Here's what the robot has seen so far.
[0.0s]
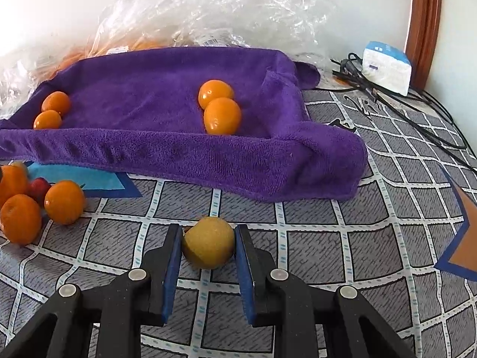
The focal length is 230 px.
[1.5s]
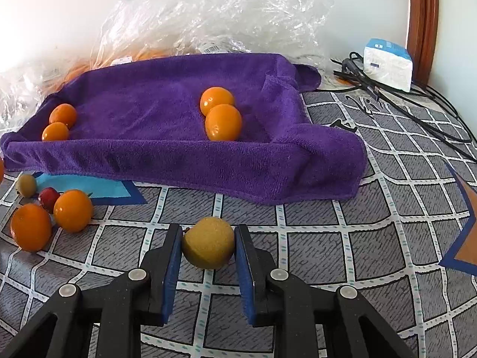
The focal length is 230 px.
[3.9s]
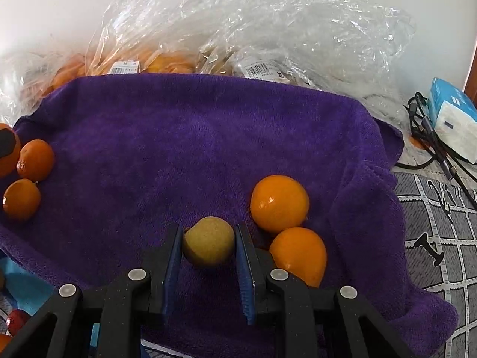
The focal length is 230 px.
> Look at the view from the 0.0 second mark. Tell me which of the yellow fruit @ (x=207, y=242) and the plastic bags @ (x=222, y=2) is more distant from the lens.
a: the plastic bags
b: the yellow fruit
a
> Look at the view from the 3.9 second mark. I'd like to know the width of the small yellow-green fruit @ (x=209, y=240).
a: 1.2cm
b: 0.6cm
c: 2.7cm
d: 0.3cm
c
